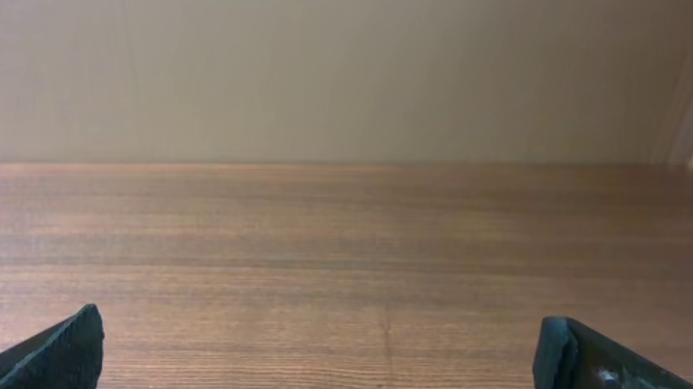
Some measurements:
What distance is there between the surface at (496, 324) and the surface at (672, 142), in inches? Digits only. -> 18.6
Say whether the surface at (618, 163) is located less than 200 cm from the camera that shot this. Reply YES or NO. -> YES.
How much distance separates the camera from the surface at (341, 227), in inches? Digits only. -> 19.2
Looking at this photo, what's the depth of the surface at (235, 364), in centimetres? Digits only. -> 32.5
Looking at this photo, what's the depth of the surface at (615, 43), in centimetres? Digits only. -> 58.2
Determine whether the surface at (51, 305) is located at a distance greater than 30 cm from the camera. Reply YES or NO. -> YES.
